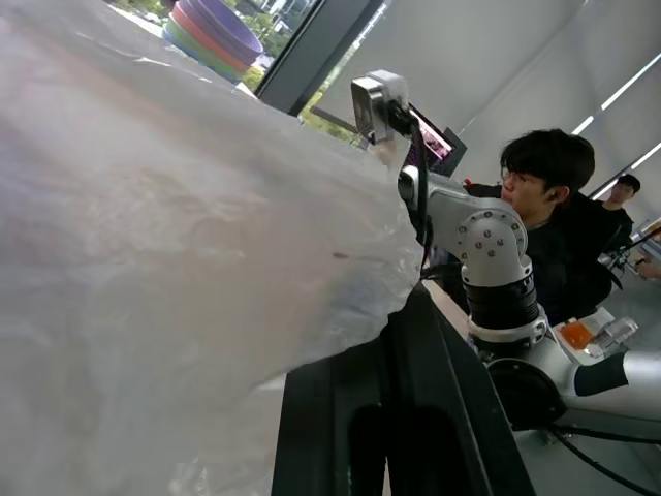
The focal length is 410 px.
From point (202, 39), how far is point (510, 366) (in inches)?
19.29

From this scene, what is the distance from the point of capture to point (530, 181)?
0.978 m

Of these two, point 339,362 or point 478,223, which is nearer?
point 339,362

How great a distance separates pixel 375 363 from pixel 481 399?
0.055 feet

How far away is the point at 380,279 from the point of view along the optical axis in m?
0.073

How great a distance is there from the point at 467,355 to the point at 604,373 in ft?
0.989

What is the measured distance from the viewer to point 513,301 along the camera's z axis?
31.9cm

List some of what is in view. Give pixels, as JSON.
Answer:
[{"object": "person", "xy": [558, 239]}]

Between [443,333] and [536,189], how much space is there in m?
1.041

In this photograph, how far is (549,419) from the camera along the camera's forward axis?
12.46 inches

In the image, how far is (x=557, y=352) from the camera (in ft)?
1.078

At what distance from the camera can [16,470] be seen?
102 millimetres

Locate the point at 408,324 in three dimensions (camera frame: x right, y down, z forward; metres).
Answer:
(0.013, 0.012, 0.068)

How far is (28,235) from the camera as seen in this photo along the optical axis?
5.03 inches

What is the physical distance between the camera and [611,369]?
29.6 cm

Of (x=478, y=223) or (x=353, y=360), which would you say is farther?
(x=478, y=223)

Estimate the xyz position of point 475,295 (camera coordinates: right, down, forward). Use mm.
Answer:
(117, 35, 329)
